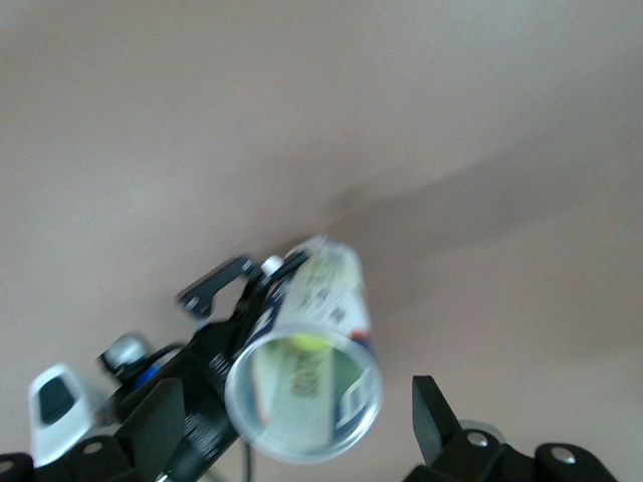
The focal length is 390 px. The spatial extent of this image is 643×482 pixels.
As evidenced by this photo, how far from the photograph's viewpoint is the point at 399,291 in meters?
0.431

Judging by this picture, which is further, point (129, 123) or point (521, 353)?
point (521, 353)

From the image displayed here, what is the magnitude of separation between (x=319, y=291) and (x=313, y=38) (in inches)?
9.48

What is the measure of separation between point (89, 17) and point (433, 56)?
0.327m

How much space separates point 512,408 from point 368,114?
1.262 feet

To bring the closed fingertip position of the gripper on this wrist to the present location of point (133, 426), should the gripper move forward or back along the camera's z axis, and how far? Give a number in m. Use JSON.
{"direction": "back", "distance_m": 0.049}

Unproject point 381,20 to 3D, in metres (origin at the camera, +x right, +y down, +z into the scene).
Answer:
(0.050, -0.195, 0.338)

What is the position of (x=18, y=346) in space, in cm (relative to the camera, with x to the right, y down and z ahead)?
(-42.3, 14.5, 53.3)

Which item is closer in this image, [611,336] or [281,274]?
[281,274]

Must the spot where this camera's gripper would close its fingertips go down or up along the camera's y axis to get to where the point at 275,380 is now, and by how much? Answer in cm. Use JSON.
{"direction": "down", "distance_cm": 2.7}

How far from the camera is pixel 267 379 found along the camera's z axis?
0.240 meters

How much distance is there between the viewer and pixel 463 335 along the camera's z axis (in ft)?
1.444

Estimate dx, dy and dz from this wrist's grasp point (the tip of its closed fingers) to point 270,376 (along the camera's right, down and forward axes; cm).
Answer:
(-2.3, 2.4, 7.9)

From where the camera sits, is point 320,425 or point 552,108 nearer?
point 320,425

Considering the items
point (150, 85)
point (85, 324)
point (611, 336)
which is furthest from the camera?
point (85, 324)

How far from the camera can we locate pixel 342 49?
1.151 ft

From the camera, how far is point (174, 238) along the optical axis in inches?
17.41

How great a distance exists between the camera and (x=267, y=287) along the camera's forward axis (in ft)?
0.956

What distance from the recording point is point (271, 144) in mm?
390

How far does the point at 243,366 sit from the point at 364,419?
73 millimetres

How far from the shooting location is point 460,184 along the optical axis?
38.0 cm

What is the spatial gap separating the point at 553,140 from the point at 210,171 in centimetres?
33.5

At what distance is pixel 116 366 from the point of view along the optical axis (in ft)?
1.001

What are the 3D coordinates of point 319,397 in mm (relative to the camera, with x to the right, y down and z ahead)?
(-2, 96, 240)

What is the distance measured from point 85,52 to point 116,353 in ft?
0.964

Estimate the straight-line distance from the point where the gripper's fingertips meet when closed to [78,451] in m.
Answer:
0.082

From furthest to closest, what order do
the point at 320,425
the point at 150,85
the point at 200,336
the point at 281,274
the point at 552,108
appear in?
1. the point at 150,85
2. the point at 552,108
3. the point at 281,274
4. the point at 200,336
5. the point at 320,425
